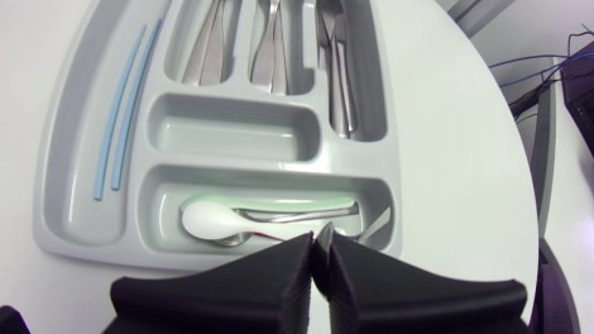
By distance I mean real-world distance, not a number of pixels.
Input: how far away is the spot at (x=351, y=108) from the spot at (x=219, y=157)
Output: 14.5 cm
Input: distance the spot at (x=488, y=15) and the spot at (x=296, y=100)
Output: 43.8 cm
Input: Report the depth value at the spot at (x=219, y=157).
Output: 18.7 cm
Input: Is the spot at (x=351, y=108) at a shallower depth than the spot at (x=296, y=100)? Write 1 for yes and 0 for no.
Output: 0
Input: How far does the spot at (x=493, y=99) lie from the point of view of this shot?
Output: 38.1 cm
